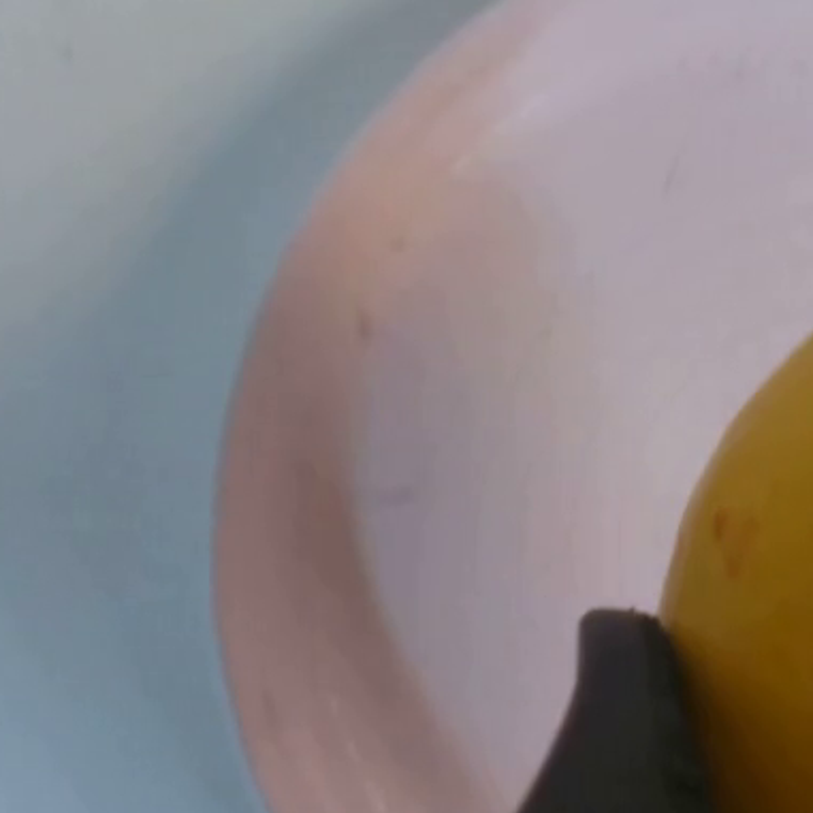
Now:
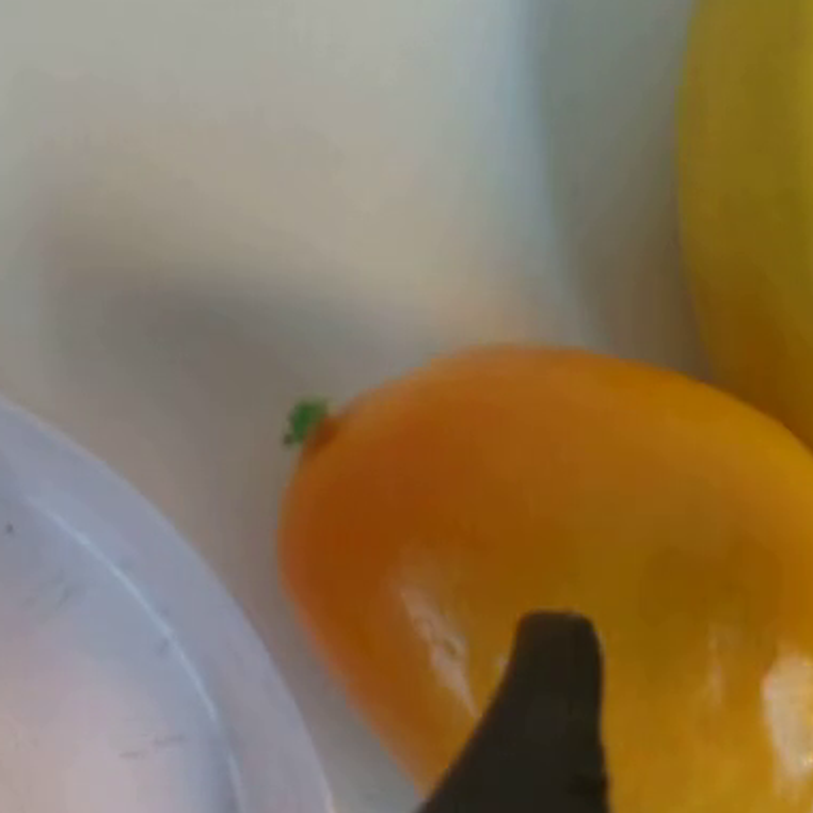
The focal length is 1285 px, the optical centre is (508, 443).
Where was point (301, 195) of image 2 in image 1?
out of view
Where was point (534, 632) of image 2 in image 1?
on the gripper
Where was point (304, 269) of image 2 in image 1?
out of view
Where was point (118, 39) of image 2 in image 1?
out of view
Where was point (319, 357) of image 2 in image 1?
out of view
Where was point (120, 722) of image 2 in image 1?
out of view
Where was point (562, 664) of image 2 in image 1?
on the gripper
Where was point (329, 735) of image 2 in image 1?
out of view
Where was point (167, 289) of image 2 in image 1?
out of view
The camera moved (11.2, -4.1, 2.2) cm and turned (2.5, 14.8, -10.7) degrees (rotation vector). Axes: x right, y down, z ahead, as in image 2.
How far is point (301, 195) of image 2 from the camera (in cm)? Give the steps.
In image 1: out of view, so can't triangulate
Depth ≈ 19.1 cm
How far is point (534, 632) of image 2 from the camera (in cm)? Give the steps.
In image 1: it moves with the camera, so can't triangulate
Depth ≈ 10.6 cm
